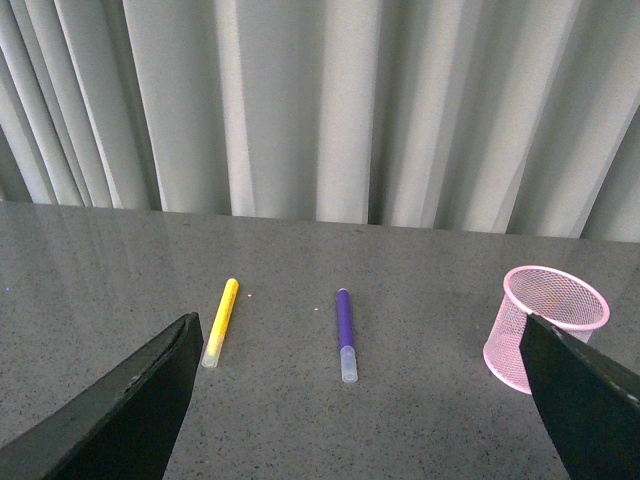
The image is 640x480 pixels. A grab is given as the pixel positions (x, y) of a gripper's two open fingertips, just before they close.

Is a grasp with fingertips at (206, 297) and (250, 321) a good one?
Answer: Yes

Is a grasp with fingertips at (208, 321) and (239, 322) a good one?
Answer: Yes

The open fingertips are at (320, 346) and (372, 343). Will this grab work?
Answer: Yes

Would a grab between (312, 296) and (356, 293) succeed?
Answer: No

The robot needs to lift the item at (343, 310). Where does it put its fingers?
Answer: [[319, 332], [370, 327]]

